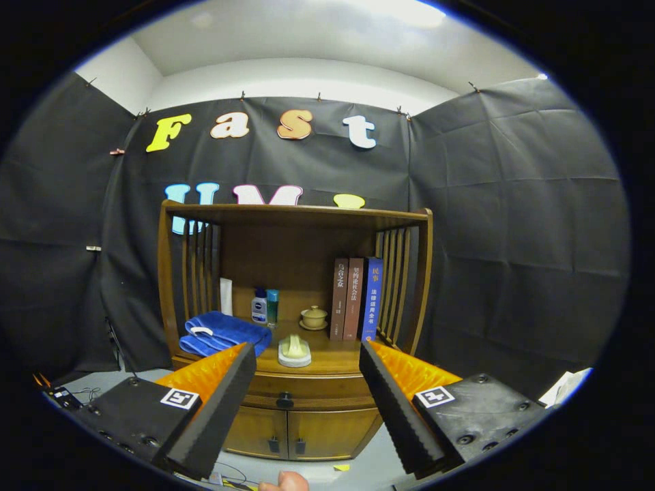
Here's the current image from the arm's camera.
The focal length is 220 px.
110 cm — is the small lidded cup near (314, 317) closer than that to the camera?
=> yes
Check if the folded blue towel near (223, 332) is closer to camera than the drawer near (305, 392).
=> no
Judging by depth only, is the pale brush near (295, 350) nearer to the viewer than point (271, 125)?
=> yes
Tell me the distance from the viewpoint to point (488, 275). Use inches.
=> 28.8 in
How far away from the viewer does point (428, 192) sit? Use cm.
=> 108.9 cm
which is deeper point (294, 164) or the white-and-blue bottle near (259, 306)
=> point (294, 164)
